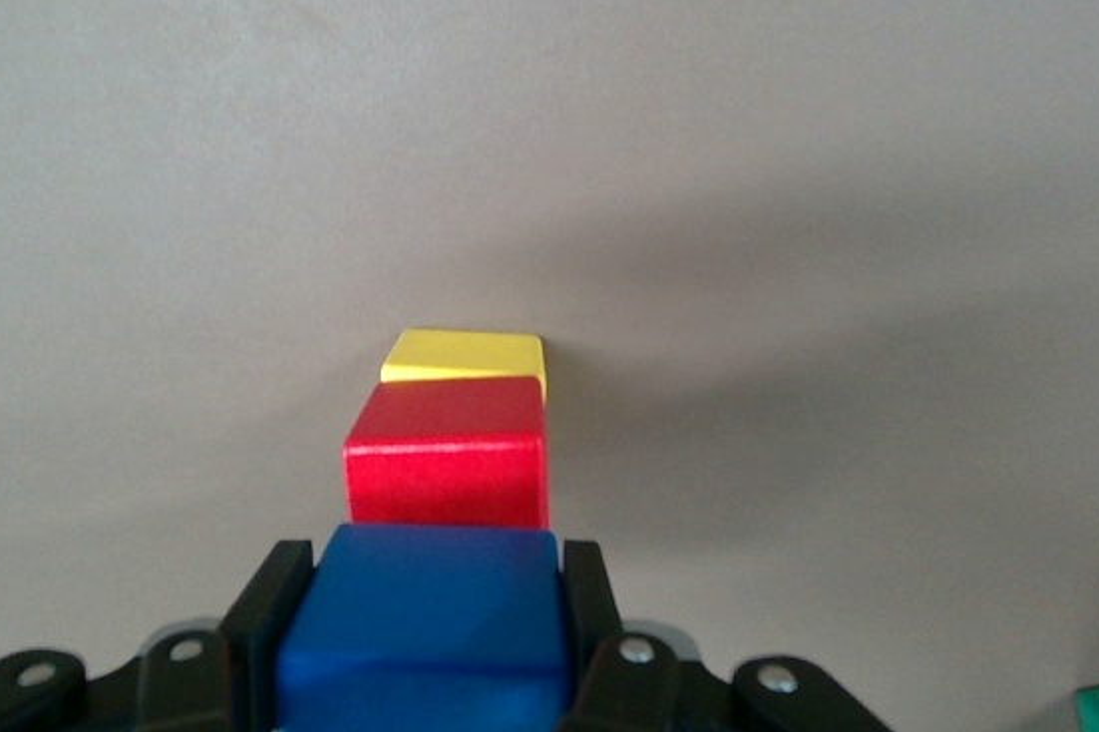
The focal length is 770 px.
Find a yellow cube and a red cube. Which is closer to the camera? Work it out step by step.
Yellow cube: pixel (465, 356), depth ≈ 24.5 cm
Red cube: pixel (449, 451), depth ≈ 18.1 cm
Comparison: 18.1 < 24.5
Closer: red cube
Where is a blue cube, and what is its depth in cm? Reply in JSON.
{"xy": [423, 639], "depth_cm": 13.1}
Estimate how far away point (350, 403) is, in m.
0.285
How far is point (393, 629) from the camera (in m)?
0.133
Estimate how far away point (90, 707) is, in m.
0.109
